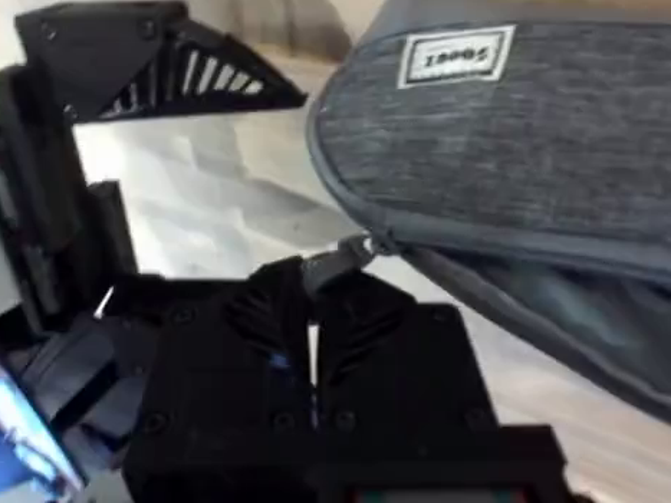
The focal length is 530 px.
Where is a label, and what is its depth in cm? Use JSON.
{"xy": [457, 56], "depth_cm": 17.2}
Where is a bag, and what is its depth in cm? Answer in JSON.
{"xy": [535, 137], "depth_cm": 14.6}
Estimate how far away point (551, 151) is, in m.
0.142
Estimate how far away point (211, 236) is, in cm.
39.0
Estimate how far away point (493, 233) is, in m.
0.144
